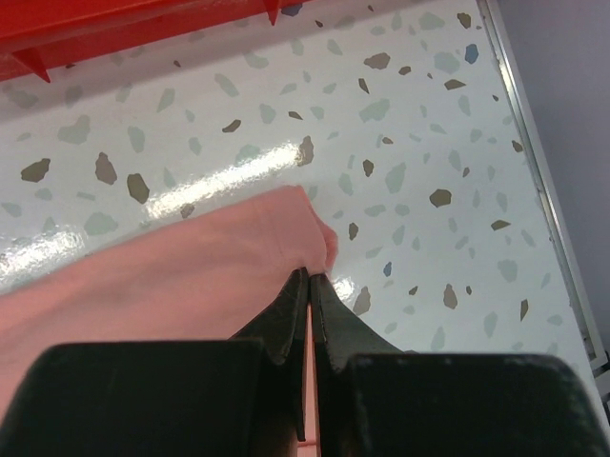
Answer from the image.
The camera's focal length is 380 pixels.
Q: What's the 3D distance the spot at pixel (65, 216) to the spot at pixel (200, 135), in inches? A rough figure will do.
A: 4
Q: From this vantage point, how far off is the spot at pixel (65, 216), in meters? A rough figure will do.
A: 0.24
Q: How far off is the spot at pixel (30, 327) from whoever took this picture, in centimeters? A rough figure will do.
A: 22
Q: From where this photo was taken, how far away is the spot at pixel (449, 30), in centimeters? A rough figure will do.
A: 29
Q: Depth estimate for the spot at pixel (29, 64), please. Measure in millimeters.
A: 199
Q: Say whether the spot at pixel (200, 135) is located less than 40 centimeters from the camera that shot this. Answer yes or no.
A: yes
